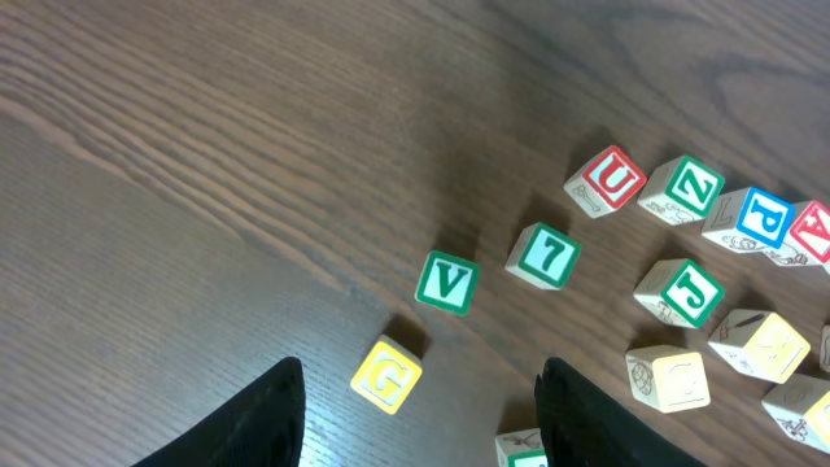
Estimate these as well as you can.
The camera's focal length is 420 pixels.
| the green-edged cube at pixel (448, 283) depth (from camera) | 23.9 centimetres |
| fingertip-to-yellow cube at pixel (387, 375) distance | 14.4 centimetres |
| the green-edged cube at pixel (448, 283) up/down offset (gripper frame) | down: 5.8 centimetres |
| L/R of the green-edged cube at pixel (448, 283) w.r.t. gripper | right |
